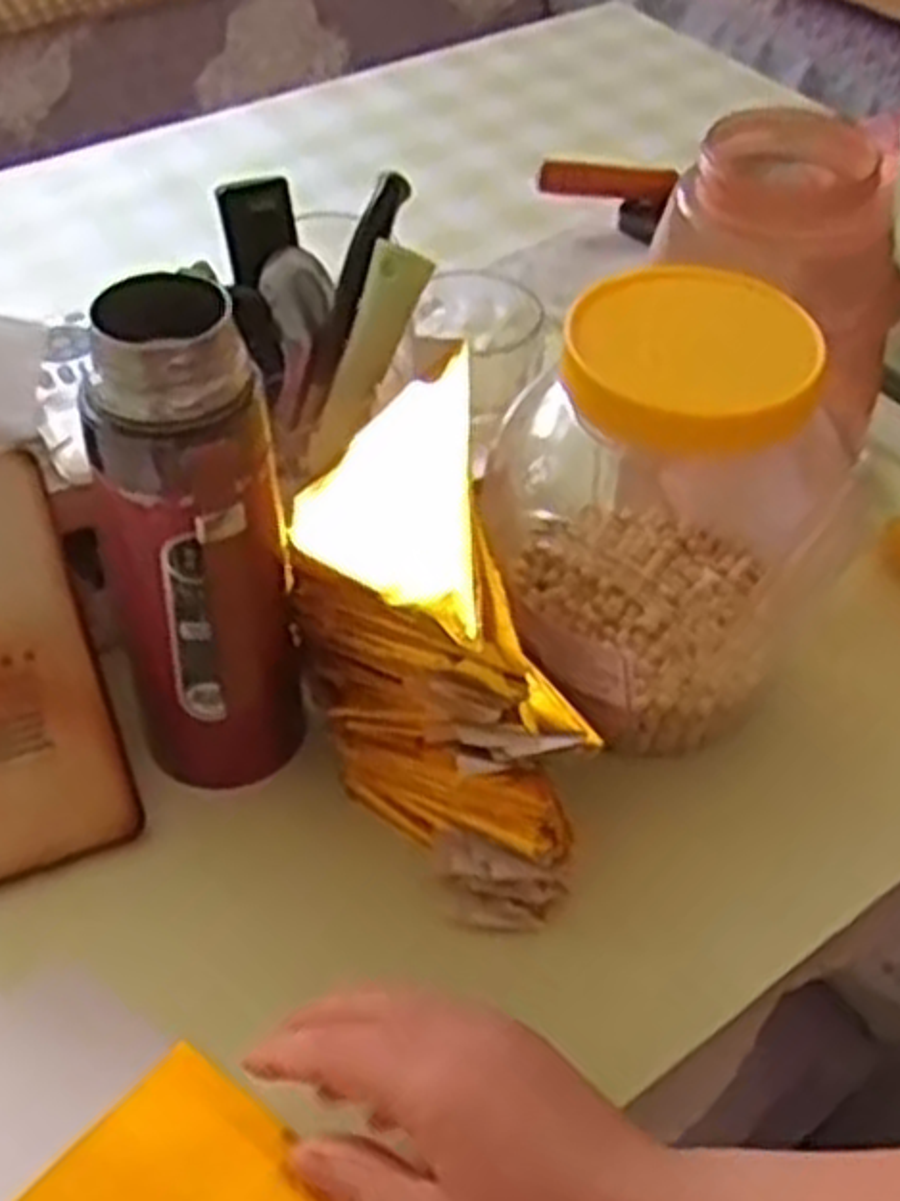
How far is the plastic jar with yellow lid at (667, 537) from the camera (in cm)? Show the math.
Edges: (667, 264), (667, 753)
Real span ~ 20.1 cm
Apparent span = 753 - 264 = 489 px
Focal length ~ 1340 px
Distance = focal length * real span / apparent span = 1340 * 20.1 / 489 = 55.1 cm
